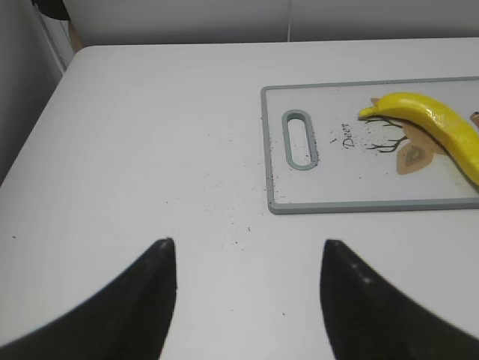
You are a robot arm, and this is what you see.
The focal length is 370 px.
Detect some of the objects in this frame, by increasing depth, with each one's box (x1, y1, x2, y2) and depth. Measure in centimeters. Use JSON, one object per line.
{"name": "yellow banana", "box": [359, 93, 479, 185], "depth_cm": 44.5}
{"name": "white cutting board", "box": [262, 79, 479, 213], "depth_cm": 45.7}

